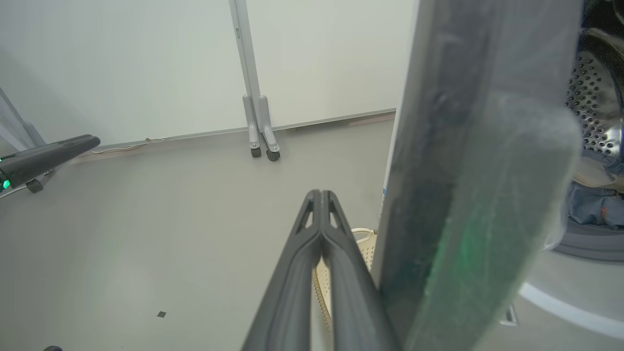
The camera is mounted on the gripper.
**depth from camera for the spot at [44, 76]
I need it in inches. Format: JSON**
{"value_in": 30.9}

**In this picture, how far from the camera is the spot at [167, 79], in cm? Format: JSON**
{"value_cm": 88.3}

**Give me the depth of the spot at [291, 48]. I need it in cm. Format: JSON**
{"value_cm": 85.4}

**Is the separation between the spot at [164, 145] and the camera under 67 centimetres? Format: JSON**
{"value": false}

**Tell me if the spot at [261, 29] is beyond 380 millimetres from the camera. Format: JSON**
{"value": true}

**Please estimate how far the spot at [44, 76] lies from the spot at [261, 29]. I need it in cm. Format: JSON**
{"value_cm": 76.8}

